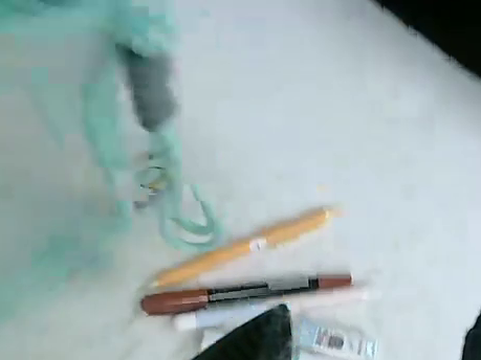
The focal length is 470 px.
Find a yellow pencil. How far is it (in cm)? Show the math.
Pixel: (282, 232)
Opposite edges: (154, 282), (336, 212)
Apparent span = sqrt((336 - 154)^2 + (282 - 212)^2) = 195 px
Real span ≈ 14.3 cm
Distance from the camera = focal length * real span / apparent span = 470 * 14.3 / 195 = 34.5 cm
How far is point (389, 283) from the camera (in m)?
0.359
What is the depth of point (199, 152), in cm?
36.1
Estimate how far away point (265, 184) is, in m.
0.364
